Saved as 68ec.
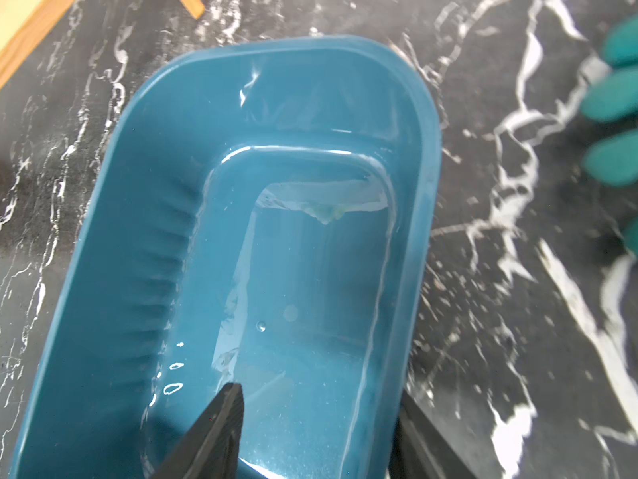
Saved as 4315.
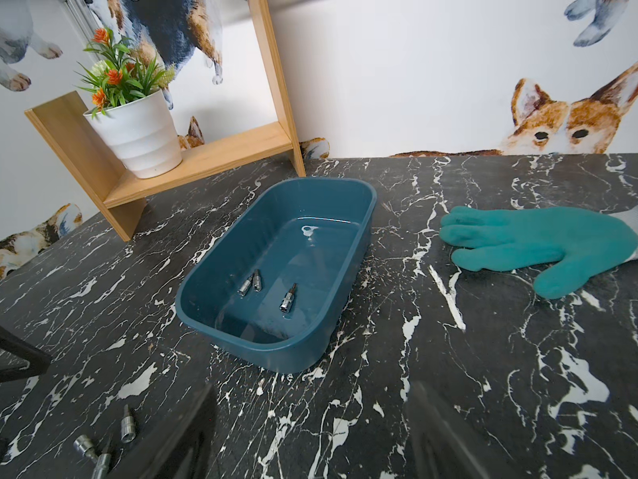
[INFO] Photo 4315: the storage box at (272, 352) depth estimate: 0.20 metres.
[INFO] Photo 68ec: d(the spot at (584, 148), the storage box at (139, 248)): 0.25 metres.
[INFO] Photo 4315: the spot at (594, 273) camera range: 0.26 metres.
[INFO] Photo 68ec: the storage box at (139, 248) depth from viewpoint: 0.17 metres.
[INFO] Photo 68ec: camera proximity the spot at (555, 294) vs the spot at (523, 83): The spot at (555, 294).
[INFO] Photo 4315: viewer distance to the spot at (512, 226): 0.31 metres.
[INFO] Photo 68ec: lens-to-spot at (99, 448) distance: 0.15 metres.
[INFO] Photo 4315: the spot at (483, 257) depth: 0.29 metres.
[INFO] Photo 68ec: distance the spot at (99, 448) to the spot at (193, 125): 0.20 metres.
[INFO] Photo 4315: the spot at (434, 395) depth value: 0.08 metres.
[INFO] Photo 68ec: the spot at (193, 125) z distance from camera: 0.18 metres.
